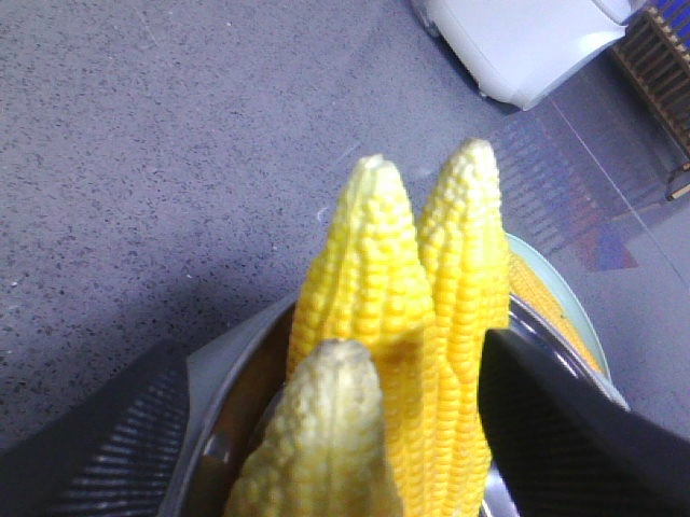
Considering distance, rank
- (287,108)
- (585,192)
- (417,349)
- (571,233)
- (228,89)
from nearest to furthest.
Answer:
(417,349)
(228,89)
(287,108)
(571,233)
(585,192)

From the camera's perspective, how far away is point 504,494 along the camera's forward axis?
0.852 feet

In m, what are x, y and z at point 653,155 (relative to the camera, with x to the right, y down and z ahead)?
(0.651, -0.164, 1.096)

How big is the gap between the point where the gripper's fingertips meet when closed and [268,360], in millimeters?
37

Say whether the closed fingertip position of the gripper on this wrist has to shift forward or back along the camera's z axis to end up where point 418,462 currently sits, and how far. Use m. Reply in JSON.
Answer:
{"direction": "forward", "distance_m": 0.034}

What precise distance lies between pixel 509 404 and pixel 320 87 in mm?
441

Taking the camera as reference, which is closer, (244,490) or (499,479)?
(244,490)

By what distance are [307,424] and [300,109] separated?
0.396 metres

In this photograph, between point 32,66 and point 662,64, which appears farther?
point 662,64

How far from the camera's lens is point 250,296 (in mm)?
333

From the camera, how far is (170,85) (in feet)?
1.260

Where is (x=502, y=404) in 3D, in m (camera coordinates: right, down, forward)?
(0.034, 0.034, 0.108)

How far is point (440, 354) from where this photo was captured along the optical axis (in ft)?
0.549

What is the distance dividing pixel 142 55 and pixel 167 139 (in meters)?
0.073

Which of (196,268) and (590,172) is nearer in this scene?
(196,268)

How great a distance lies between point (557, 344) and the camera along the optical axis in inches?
9.51

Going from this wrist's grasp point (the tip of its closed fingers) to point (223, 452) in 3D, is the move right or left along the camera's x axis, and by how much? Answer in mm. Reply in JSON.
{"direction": "left", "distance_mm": 27}

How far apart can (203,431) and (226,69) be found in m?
0.363

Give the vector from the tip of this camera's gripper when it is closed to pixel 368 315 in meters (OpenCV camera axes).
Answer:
(0.009, -0.010, 0.017)

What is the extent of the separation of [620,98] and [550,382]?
125.5 cm

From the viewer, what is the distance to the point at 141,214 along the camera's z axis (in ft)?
1.028

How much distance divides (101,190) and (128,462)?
0.246 meters

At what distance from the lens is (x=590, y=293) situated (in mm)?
641

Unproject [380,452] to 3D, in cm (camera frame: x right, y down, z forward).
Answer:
(1.0, 4.5, 11.1)

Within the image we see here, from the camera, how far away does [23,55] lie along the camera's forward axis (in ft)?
1.037

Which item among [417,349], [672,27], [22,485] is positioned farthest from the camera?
[672,27]

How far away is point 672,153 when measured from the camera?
1.164 m
